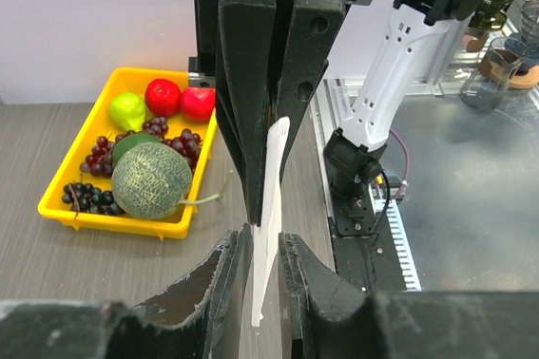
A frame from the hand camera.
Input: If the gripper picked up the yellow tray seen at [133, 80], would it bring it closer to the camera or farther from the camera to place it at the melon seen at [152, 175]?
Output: Closer
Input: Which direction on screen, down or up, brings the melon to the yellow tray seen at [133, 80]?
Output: Up
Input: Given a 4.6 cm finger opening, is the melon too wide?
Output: Yes
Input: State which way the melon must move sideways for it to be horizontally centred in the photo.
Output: Right
